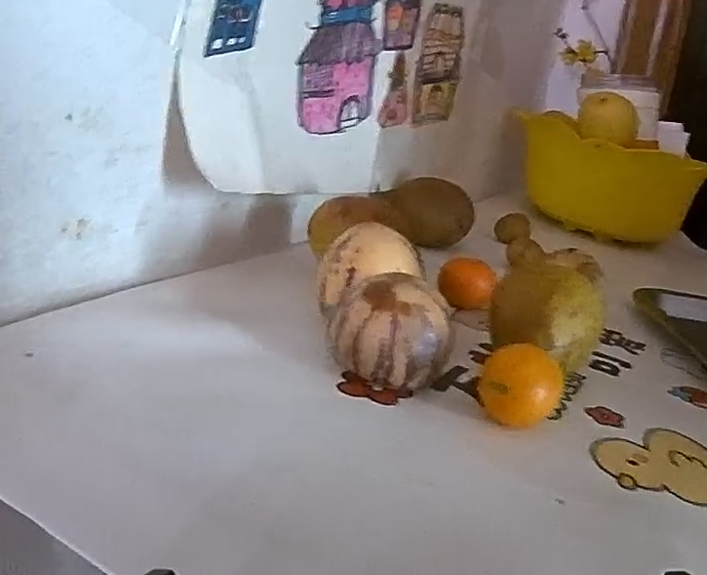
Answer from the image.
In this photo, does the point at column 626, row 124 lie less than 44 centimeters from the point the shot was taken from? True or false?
False.
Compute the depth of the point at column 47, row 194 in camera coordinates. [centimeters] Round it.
Roughly 30 centimeters.
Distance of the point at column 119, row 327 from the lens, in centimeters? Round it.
Roughly 30 centimeters.
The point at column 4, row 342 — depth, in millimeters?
Roughly 269 millimeters.
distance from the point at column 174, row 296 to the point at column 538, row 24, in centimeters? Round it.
Roughly 55 centimeters.
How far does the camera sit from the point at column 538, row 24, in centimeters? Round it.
Roughly 72 centimeters.
